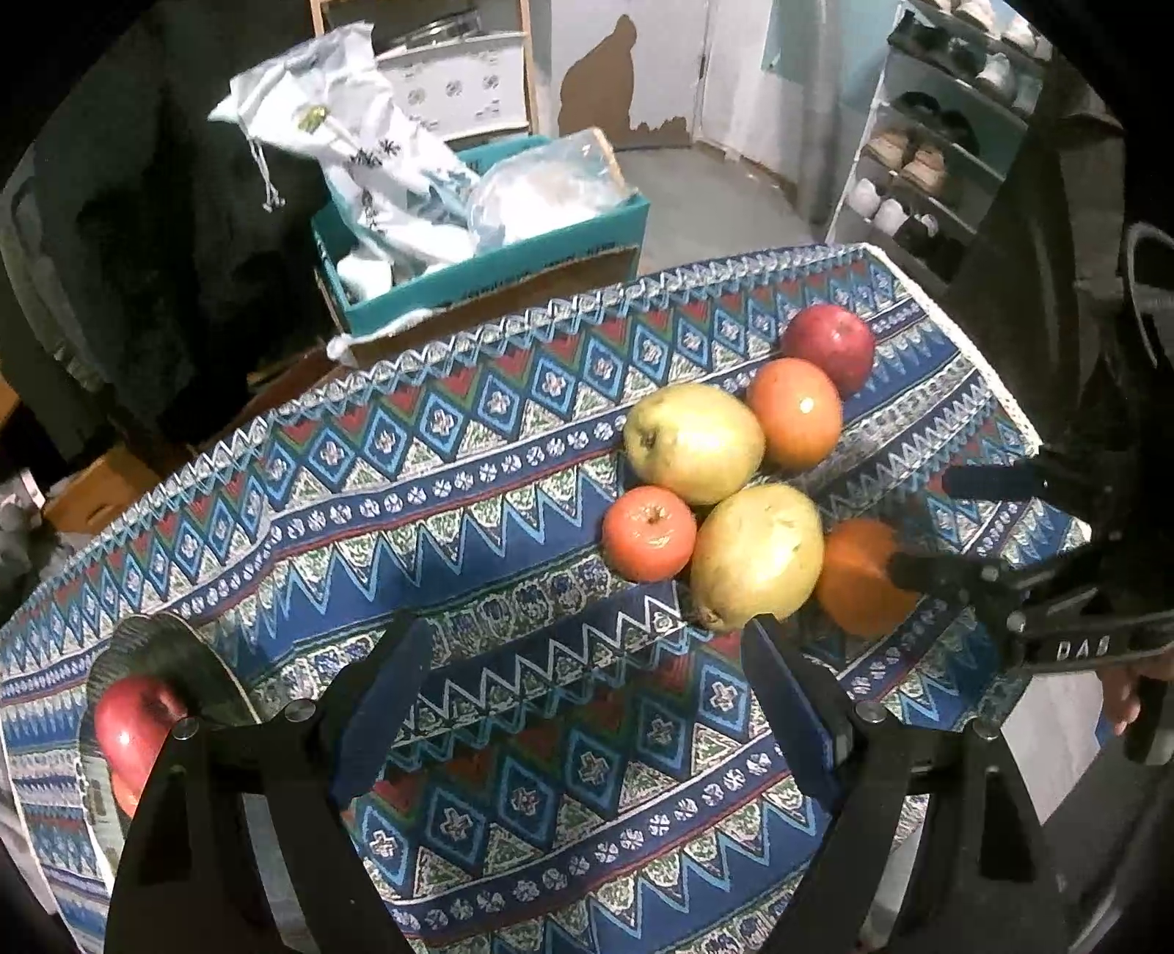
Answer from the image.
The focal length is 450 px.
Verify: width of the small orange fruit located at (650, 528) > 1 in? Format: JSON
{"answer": true}
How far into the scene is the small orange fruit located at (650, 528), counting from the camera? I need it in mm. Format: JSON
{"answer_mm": 202}
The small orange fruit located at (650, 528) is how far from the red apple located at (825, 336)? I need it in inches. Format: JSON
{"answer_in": 7.3}
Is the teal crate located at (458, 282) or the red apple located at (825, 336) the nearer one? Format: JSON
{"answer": "red apple"}
